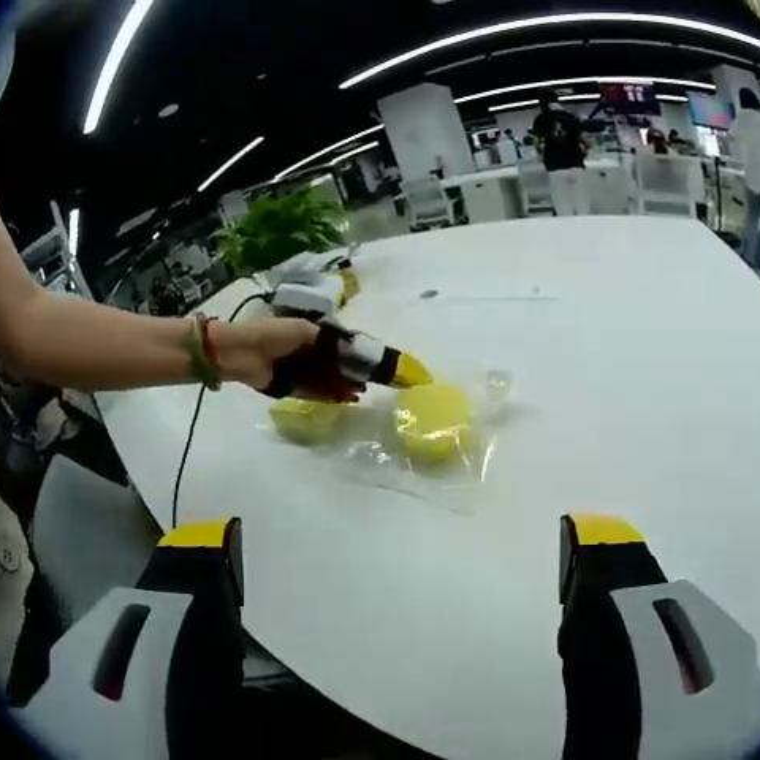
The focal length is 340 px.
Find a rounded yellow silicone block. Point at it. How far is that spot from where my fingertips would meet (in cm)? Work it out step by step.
Where the fingertips would meet: at (428, 511), depth ≈ 12.8 cm
Rounded yellow silicone block: at (434, 415), depth ≈ 30.9 cm
Ahead = object depth - fingertip depth = 30.9 - 12.8 = 18.1 cm
Right of the fingertips ≈ 2.1 cm
Down from the fingertips ≈ -1.7 cm
Total distance = √(ahead² + right² + down²) = √(18.1² + 2.1² + (-1.7)²) = 18.3 cm
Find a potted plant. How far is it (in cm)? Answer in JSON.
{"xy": [296, 222], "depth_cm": 78.9}
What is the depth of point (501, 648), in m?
0.155
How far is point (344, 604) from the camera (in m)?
0.214
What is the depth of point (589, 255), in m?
0.590
